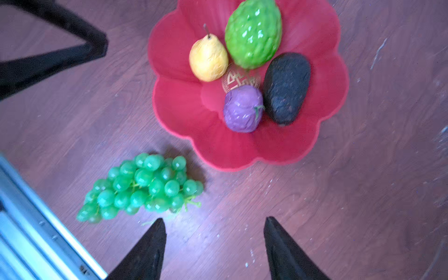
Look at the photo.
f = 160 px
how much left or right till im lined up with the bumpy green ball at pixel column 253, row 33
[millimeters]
right 50
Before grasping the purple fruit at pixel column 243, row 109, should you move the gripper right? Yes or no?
Yes
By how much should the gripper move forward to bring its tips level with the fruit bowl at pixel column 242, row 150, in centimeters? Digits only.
12
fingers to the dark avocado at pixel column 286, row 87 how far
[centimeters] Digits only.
17
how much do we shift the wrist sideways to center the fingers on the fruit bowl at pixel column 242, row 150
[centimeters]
right 4
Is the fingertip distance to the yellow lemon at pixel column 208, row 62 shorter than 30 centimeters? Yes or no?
Yes
